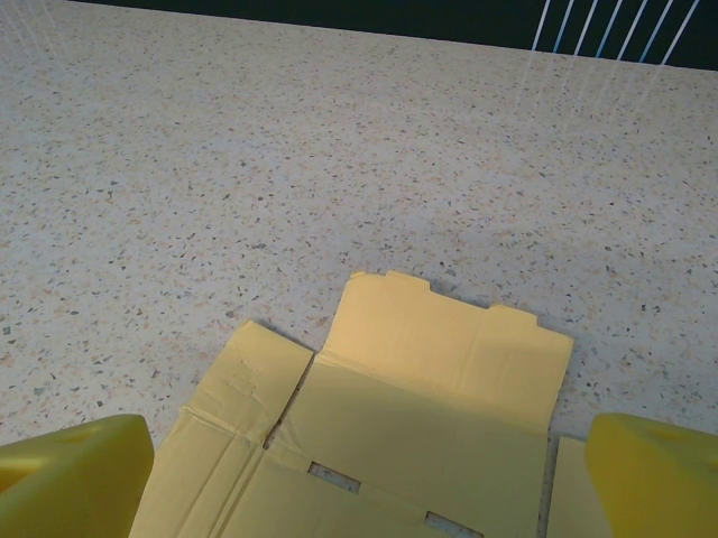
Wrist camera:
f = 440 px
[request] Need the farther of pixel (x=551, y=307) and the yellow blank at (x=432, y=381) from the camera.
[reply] pixel (x=551, y=307)
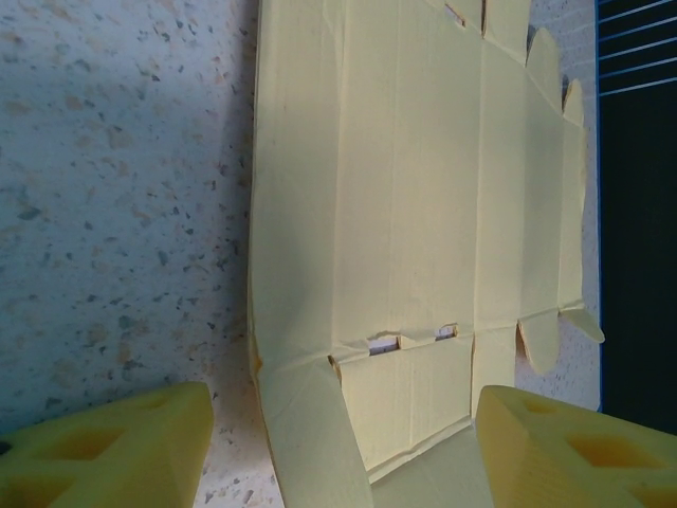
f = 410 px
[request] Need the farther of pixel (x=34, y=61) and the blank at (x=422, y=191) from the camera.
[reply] the blank at (x=422, y=191)
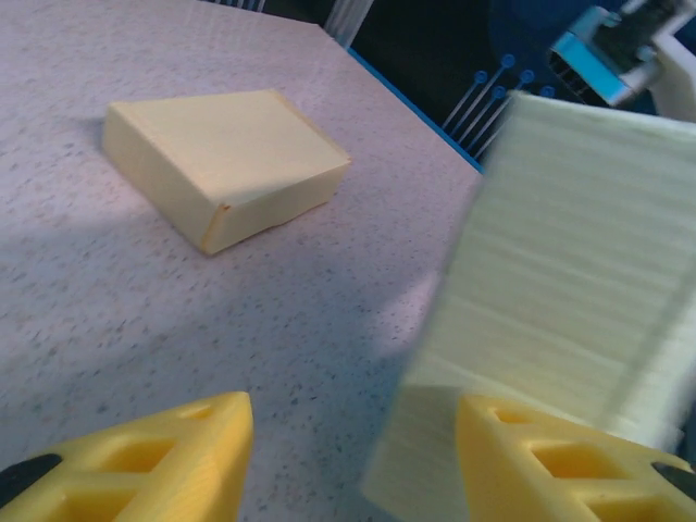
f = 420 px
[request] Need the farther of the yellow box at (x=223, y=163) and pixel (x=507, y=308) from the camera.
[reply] the yellow box at (x=223, y=163)
